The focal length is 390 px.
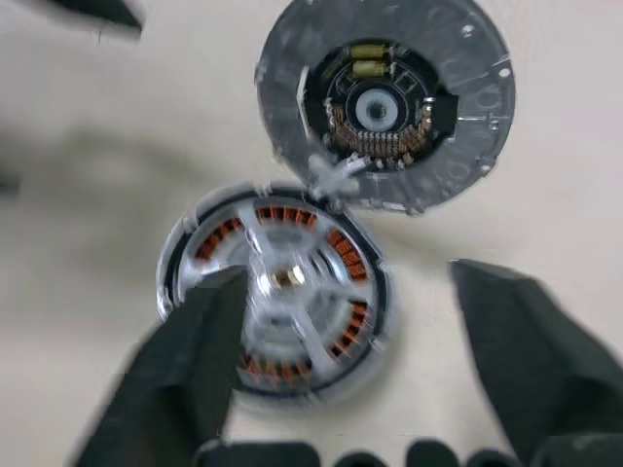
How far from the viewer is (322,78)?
0.138 meters

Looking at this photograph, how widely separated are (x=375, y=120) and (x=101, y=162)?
0.448ft

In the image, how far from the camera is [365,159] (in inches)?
6.02

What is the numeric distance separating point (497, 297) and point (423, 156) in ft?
0.249

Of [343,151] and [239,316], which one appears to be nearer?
[239,316]

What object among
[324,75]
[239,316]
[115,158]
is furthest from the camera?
[115,158]

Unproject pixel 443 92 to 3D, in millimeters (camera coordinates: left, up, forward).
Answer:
(-45, 49, 126)

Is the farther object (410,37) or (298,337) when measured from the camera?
(298,337)

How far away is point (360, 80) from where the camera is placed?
0.135m

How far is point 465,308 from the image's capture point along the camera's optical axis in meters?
0.096

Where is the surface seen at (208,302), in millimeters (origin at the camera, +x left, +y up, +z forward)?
(20, -13, 77)

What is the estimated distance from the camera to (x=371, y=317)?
6.21 inches

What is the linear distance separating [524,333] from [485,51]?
8.6 centimetres

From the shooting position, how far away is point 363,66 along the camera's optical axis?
0.429 ft

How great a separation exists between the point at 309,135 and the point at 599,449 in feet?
0.428

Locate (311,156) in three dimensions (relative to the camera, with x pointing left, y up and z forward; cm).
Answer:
(-0.1, 3.4, 15.9)

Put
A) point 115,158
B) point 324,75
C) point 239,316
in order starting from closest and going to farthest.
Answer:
point 239,316, point 324,75, point 115,158

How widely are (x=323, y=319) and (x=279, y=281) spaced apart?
0.077 ft

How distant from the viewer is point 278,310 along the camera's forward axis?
0.152 meters

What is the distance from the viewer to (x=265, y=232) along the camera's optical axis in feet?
0.532

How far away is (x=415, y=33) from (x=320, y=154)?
57mm

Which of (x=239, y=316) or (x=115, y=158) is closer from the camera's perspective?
(x=239, y=316)

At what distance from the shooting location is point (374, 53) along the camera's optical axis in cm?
12.6
